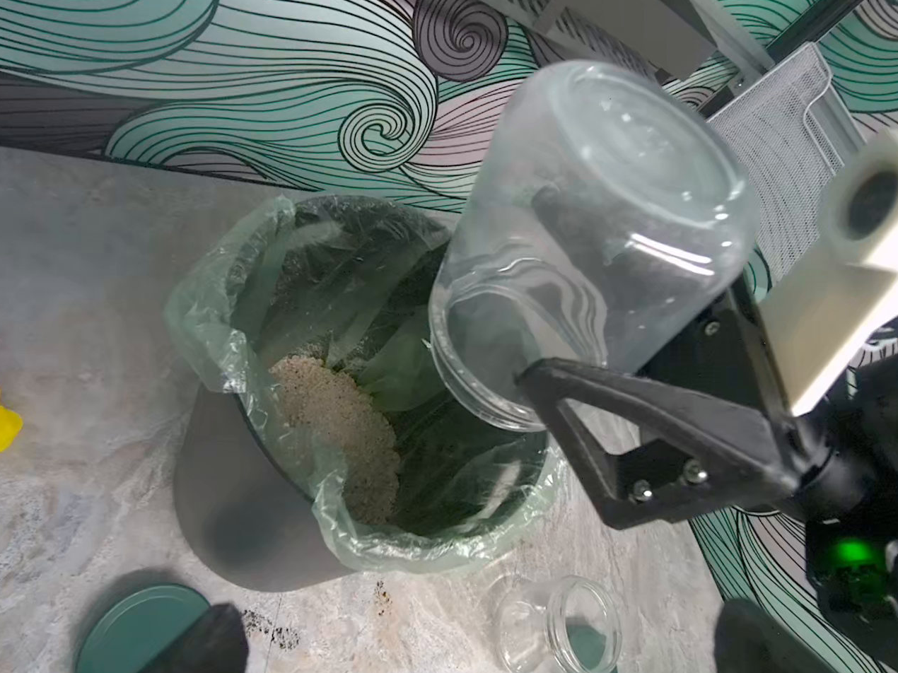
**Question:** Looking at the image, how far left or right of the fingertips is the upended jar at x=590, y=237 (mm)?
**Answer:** Roughly 29 mm right.

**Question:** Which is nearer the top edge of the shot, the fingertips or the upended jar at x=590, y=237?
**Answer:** The upended jar at x=590, y=237 is closer to the top edge than the fingertips.

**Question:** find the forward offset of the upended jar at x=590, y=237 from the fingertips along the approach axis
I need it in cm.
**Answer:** 6.0 cm from the fingertips.

